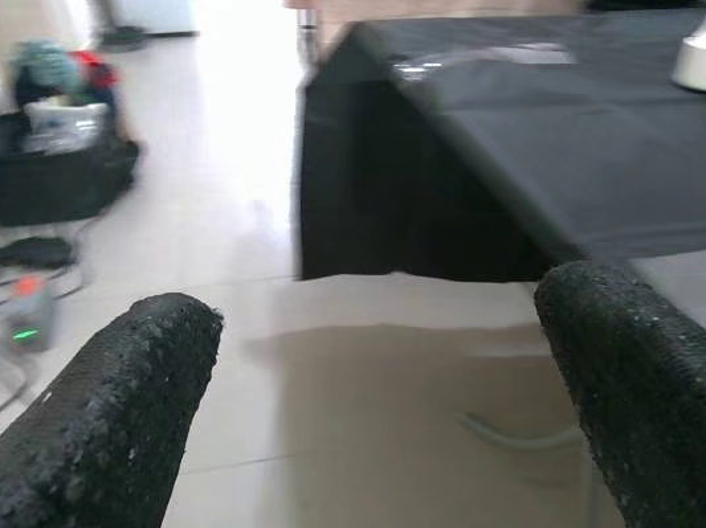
d_depth(the spot at <429, 103>, the spot at <635, 323>): 39.8 cm
distance camera to the spot at <628, 347>: 7.7 cm
sensor-to-spot at <62, 428> distance: 6.1 cm
sensor-to-spot at <368, 176> distance: 83.2 cm
Distance (the spot at <429, 103>, the spot at <62, 428>): 45.3 cm
further back: the spot at <701, 45> or the spot at <602, 396>: The spot at <701, 45>
distance the spot at <635, 323> to the spot at <628, 347>: 0.3 cm
